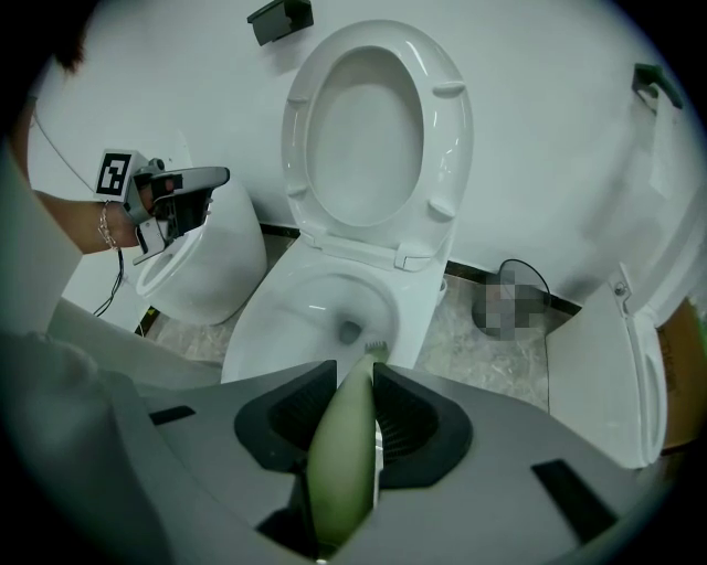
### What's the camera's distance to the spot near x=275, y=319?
Approx. 35.4 cm

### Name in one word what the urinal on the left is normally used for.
Urination

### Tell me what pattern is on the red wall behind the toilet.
The wall is white and plain.

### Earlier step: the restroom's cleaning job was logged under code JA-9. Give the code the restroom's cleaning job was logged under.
JA-9

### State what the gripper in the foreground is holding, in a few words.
A pale green brush-like tool

